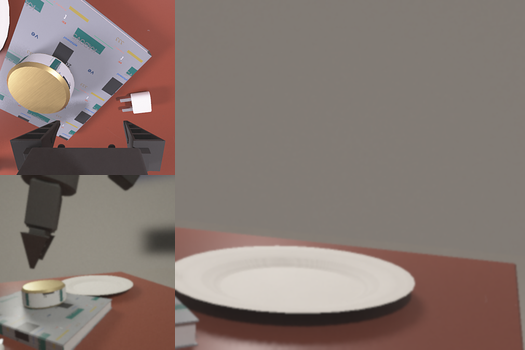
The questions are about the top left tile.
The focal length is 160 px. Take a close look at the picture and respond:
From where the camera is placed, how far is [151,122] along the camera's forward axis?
11.19 inches

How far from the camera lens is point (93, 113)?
268 millimetres

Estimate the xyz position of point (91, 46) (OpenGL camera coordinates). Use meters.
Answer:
(0.006, 0.052, -0.200)

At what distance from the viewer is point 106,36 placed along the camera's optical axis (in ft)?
0.621

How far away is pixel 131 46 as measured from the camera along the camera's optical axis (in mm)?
191

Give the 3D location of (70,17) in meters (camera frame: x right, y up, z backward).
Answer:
(-0.019, 0.082, -0.184)

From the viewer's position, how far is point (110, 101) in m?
0.269

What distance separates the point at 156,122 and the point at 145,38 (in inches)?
6.45

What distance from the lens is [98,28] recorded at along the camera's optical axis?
0.609 ft

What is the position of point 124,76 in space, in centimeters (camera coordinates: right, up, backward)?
(5.3, 1.5, -21.7)

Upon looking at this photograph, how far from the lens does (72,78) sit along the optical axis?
221mm

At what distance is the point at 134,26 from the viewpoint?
0.194 metres

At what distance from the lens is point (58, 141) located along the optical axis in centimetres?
36.0
